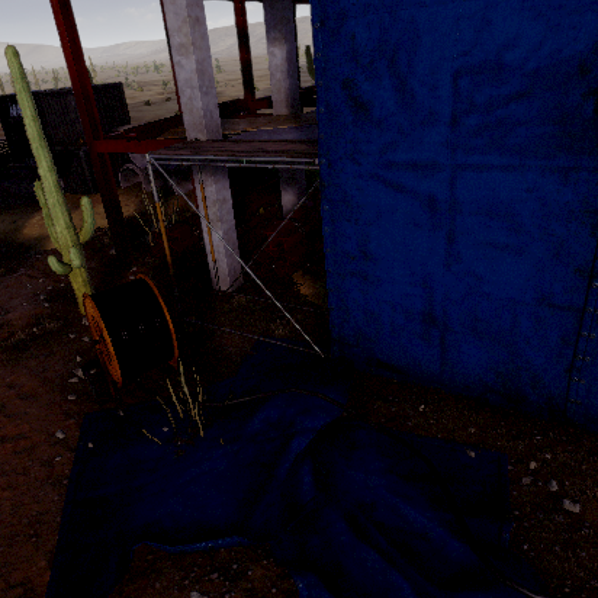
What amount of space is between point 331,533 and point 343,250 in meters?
4.23

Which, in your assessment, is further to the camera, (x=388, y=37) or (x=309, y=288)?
(x=309, y=288)

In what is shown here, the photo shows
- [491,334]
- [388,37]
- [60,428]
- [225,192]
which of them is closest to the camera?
[388,37]

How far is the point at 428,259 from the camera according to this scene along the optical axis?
289 inches

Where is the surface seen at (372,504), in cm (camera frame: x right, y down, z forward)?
(95, 270, 648)

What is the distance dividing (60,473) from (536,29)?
9.02 m

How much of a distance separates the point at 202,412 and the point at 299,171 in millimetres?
8823

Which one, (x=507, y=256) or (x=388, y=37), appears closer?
(x=388, y=37)

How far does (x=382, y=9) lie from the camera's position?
596 cm

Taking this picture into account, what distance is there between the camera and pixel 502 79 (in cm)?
574

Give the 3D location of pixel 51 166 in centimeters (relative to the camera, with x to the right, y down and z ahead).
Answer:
(-565, -304, 1006)

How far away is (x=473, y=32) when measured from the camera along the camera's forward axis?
5.63 m

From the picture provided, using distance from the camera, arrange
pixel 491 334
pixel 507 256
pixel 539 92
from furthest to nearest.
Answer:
pixel 491 334 → pixel 507 256 → pixel 539 92

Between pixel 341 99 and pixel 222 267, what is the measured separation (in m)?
6.28

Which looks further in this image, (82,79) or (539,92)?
(82,79)

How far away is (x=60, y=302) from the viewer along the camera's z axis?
12.3 m

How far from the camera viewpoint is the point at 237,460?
7.30m

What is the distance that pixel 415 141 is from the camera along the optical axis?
6.57 metres

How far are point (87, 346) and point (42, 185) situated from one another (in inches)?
152

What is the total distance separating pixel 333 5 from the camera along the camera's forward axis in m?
6.20

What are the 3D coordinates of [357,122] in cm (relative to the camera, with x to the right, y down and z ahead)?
(86, -265, 682)

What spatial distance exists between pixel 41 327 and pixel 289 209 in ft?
26.4

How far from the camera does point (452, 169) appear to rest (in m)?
6.52
